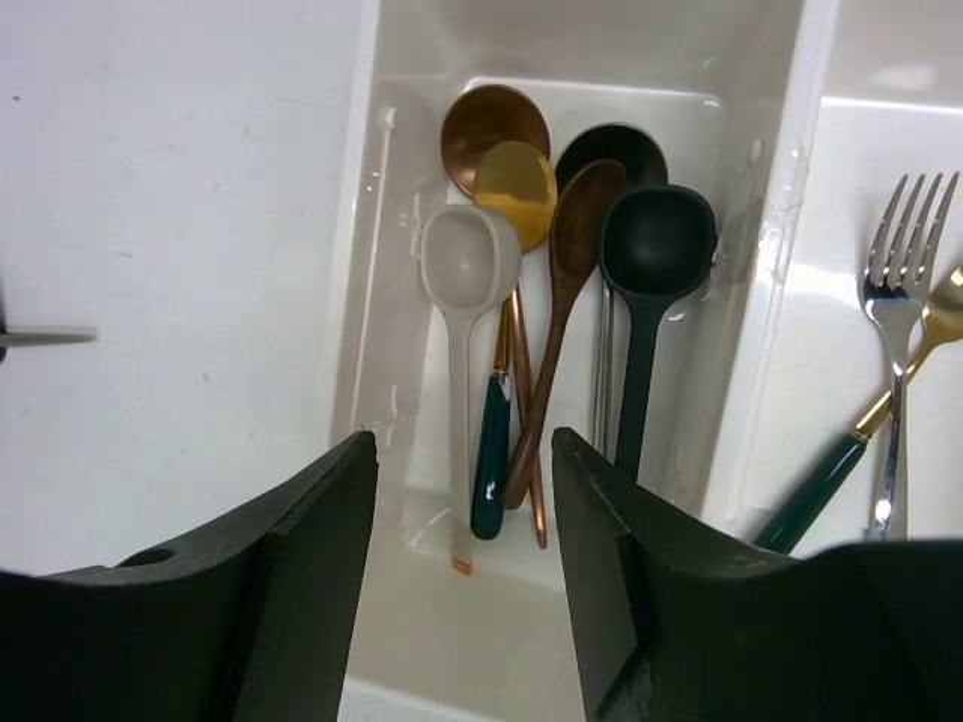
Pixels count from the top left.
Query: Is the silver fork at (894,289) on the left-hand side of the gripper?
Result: No
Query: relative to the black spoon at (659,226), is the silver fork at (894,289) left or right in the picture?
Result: Right
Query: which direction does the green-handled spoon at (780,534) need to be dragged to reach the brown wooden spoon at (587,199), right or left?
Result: Left
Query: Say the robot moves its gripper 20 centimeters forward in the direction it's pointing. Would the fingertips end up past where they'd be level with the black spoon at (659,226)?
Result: Yes
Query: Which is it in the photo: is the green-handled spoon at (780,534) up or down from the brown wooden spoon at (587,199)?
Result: Down
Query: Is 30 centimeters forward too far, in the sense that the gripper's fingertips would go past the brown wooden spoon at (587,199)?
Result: Yes
